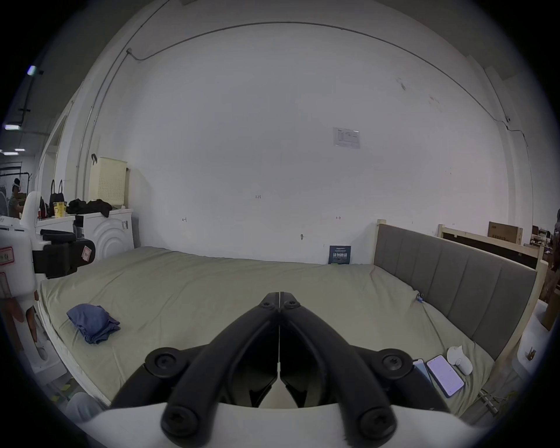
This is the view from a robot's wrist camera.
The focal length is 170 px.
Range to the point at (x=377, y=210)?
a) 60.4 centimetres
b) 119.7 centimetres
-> b
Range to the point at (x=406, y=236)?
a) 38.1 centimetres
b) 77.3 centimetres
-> b
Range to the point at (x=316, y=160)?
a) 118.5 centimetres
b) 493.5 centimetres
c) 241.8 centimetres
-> a
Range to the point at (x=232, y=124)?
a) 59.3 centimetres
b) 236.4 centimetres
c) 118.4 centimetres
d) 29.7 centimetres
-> c
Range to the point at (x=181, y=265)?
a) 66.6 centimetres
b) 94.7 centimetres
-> b
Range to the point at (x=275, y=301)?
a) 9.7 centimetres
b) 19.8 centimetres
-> a
